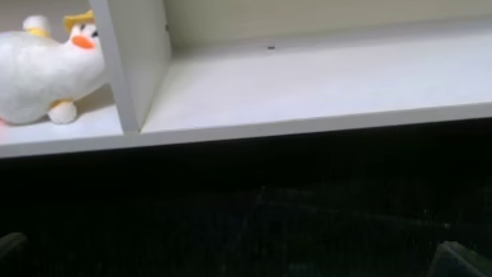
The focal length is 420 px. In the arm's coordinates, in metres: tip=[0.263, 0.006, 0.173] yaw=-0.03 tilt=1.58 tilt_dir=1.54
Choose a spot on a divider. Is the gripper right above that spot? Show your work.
Divider: pixel (122, 0)
Going straight down, the gripper lands: below the image
Offset right in the image ≈ -0.081 m
Offset up in the image ≈ 0.226 m
Image right, in the arm's axes = (cos(yaw), sin(yaw)) = (cos(-0.03), sin(-0.03)) = (1.000, -0.030)
Image up, in the arm's axes = (-sin(yaw), cos(yaw)) = (0.030, 1.000)
Move = offset right · image right + offset up · image up = -0.081 · (1.000, -0.030) + 0.226 · (0.030, 1.000) = (-0.074, 0.228) m
Target = tip + move = (0.263, 0.006) + (-0.074, 0.228) = (0.189, 0.234) m
Distance to move = √((-0.074)² + 0.228²) = 0.240 m
Lined up (within 0.02 m)? 0.240 ≥ 0.02, so no
